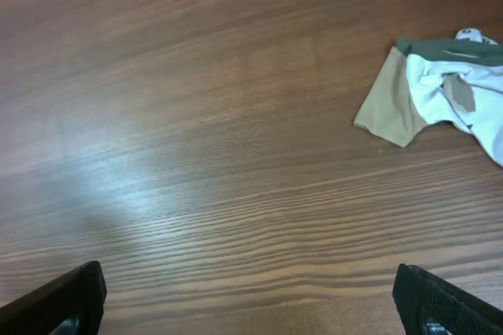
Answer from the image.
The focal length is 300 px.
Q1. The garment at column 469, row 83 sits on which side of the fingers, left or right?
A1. I'd say right.

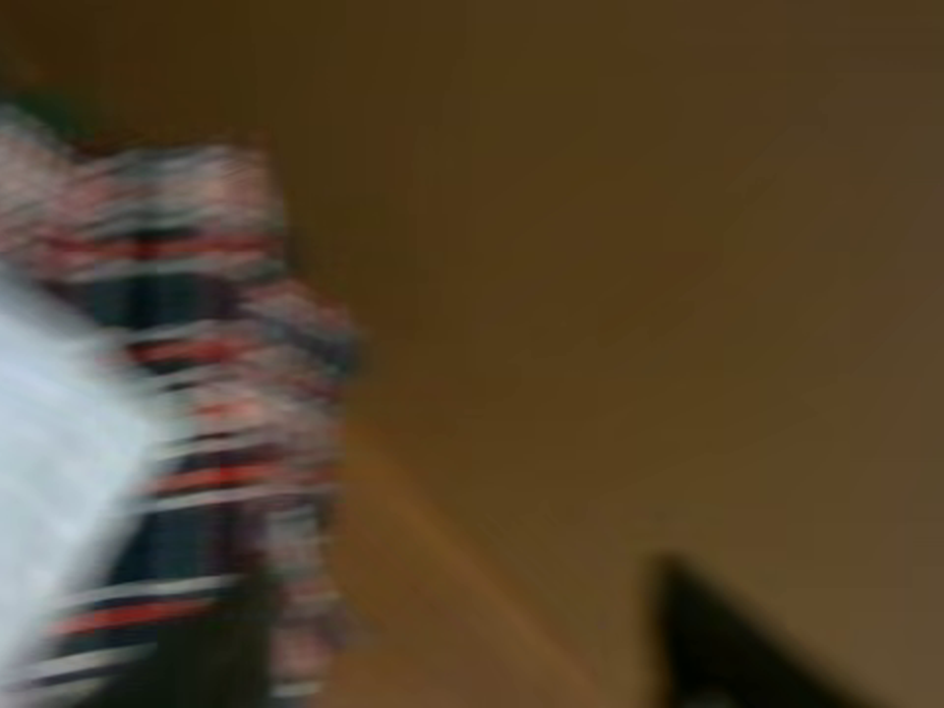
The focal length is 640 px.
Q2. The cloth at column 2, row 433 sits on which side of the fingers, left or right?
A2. I'd say left.

